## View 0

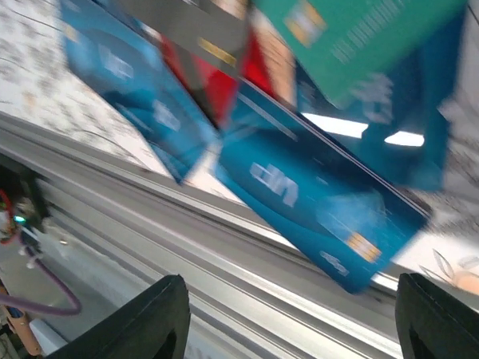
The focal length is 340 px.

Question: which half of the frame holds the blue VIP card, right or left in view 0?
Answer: right

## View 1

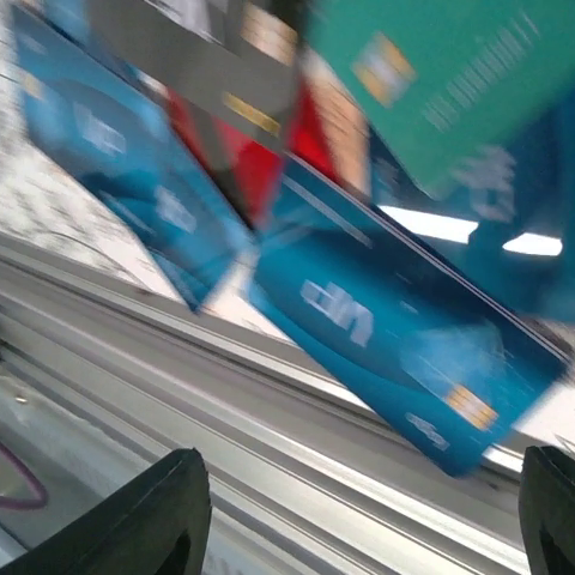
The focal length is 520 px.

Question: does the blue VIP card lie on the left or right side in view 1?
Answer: right

